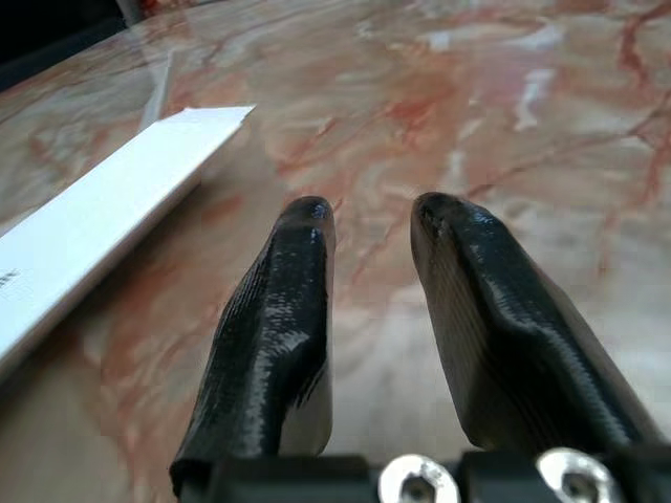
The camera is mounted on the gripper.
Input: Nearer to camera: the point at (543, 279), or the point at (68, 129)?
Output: the point at (543, 279)
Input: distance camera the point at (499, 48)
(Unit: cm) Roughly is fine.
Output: approximately 32 cm
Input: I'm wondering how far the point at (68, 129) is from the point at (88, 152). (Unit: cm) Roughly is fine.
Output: approximately 11 cm
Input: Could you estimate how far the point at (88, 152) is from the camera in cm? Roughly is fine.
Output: approximately 37 cm
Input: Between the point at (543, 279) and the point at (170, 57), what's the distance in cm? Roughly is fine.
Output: approximately 67 cm
